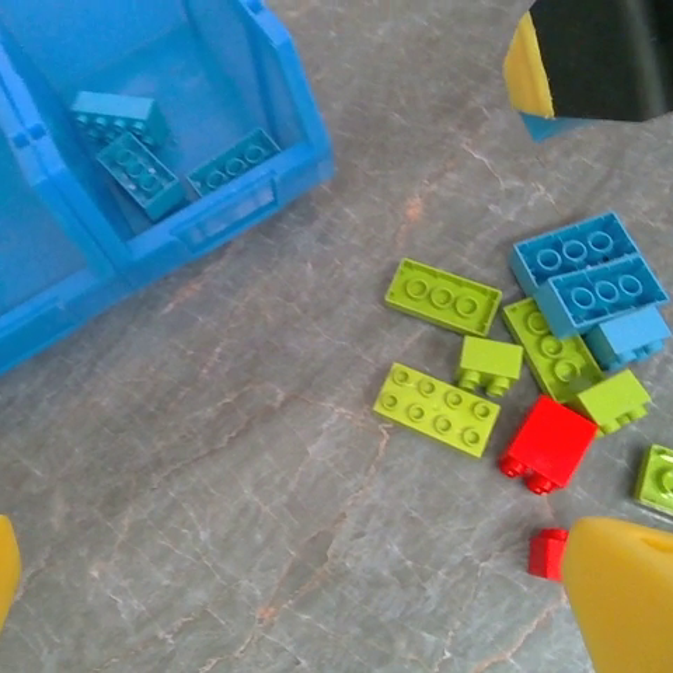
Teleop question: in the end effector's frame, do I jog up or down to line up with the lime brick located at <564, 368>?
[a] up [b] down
b
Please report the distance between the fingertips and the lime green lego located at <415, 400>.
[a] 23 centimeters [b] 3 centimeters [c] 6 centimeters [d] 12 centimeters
a
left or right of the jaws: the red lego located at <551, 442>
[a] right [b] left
a
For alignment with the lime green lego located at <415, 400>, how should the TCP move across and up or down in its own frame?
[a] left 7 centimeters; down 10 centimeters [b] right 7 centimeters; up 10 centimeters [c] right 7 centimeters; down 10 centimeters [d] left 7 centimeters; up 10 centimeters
c
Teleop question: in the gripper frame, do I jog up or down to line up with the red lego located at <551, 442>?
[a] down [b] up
a
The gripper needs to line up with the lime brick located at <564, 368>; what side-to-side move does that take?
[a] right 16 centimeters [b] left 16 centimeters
a
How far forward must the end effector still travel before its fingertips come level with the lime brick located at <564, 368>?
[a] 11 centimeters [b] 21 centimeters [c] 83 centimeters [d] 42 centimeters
b
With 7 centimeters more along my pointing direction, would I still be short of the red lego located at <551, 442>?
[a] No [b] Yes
b
